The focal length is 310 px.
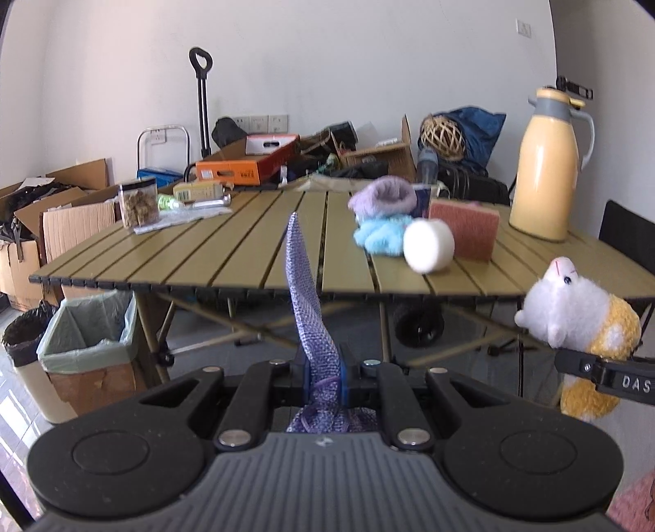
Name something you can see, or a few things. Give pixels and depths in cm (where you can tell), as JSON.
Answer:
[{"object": "pink sponge", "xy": [465, 233], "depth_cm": 38.0}, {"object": "purple slipper", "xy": [383, 197], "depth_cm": 40.9}, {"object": "jar", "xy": [137, 203], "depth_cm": 50.4}, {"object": "slatted folding table", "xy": [229, 254], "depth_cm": 39.3}, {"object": "black-lined bin", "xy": [23, 334]}, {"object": "blue plush", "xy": [379, 240], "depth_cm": 38.1}]

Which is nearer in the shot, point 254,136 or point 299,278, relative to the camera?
point 299,278

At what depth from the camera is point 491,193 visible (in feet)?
3.079

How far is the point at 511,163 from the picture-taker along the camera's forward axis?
1.224 metres

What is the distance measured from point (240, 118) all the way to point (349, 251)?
1.101 m

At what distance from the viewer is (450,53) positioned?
103.8 centimetres

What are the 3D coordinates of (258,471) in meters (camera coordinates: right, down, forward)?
(-0.012, 0.037, 0.047)

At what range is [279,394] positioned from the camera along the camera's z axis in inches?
3.53

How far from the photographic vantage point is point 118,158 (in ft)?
4.015

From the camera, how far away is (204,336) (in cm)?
99.8

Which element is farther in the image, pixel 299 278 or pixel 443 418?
pixel 299 278

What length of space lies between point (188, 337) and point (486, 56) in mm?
1771

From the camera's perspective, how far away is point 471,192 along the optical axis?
76.8cm

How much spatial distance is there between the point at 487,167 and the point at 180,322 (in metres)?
1.503

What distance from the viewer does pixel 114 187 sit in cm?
113.5

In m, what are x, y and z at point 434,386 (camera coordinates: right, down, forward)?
(0.032, 0.033, 0.082)

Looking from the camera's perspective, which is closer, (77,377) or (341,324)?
(77,377)

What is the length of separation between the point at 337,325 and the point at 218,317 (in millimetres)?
715
